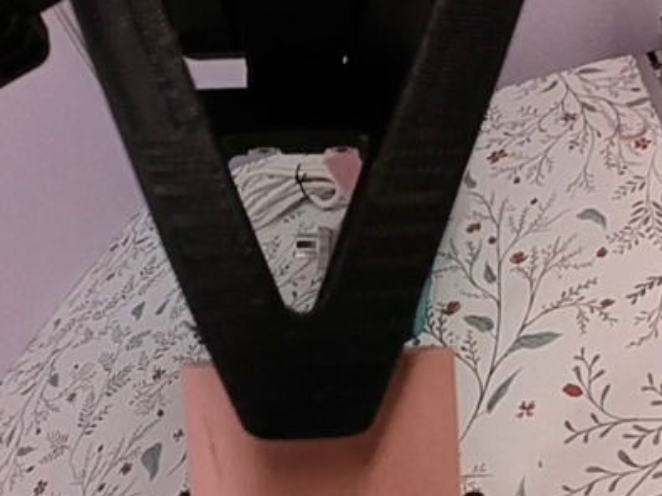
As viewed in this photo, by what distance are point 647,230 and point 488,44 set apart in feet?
1.04

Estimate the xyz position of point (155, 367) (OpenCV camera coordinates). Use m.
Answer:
(-0.150, 0.103, 0.467)

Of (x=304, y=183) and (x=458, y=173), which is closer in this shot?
(x=458, y=173)

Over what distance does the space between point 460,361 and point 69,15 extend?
29.49 inches

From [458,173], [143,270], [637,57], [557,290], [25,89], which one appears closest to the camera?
[458,173]

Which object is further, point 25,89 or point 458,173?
point 25,89

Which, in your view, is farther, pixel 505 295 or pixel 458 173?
pixel 505 295

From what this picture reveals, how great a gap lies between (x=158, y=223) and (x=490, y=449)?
0.25 meters

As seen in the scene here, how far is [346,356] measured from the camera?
6.3cm

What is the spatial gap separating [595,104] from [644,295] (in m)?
0.25

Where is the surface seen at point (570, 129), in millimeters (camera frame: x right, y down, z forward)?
(205, -100, 452)

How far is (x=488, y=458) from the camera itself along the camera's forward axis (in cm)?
25.9

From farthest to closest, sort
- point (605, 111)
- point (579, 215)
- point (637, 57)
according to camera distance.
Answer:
point (637, 57), point (605, 111), point (579, 215)

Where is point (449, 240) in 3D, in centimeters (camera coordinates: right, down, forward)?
(8.8, -0.5, 41.5)

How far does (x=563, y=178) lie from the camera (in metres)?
0.40

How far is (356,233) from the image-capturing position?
6.2 centimetres

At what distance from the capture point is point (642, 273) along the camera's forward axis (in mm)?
296

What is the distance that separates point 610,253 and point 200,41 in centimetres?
28.8

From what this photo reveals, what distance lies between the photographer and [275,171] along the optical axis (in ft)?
2.27

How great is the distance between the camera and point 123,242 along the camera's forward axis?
761mm

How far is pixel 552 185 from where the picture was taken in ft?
1.33

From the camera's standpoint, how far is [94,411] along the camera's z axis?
0.46 m

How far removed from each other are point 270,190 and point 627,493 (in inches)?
20.22
